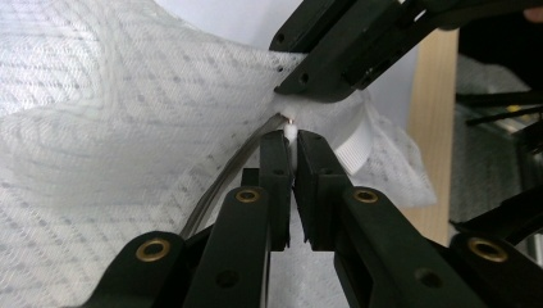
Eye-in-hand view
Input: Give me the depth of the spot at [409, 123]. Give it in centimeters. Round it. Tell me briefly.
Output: 18 cm, roughly.
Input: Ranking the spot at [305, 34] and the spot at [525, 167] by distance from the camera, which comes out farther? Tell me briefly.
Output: The more distant is the spot at [525, 167].
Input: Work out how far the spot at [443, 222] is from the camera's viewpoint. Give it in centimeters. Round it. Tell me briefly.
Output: About 16 cm.
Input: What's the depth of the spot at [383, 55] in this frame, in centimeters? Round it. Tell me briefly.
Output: Estimated at 8 cm.
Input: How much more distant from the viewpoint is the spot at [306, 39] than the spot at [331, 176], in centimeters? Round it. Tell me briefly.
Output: The gap is 3 cm.
